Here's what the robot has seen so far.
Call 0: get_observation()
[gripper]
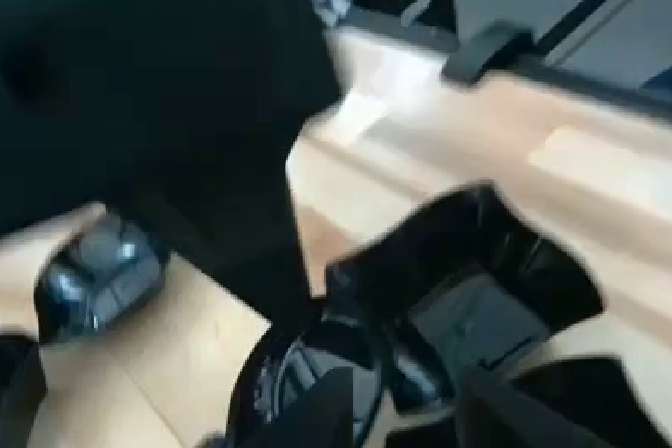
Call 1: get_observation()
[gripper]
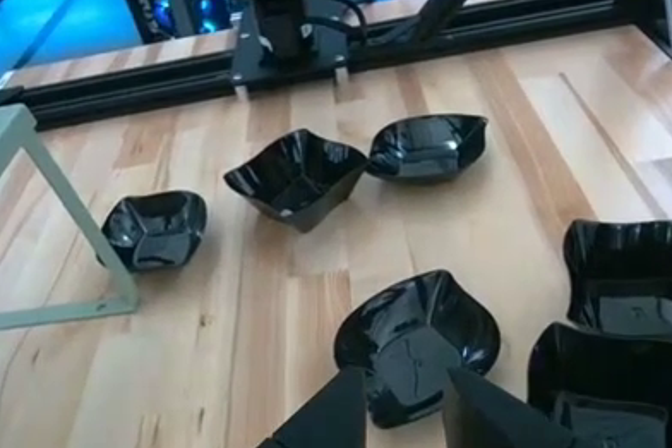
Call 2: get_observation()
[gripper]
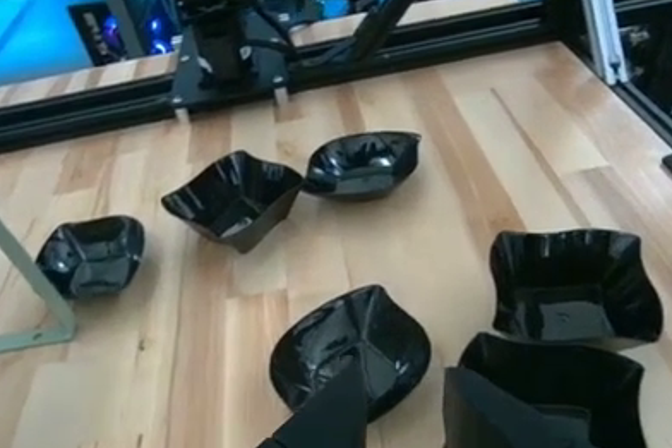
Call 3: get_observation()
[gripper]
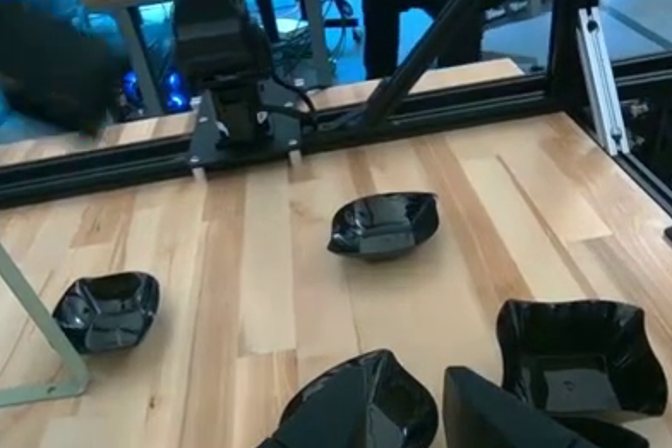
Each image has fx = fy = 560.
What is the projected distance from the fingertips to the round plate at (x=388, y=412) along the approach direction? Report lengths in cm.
18.7
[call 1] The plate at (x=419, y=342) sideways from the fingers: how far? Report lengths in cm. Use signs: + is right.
2.4
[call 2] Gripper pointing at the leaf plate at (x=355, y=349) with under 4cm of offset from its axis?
no
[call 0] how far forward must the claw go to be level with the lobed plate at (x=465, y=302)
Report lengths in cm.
14.1
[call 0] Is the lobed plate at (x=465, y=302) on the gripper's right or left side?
right
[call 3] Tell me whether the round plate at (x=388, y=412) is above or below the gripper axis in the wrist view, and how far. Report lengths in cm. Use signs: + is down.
11.9
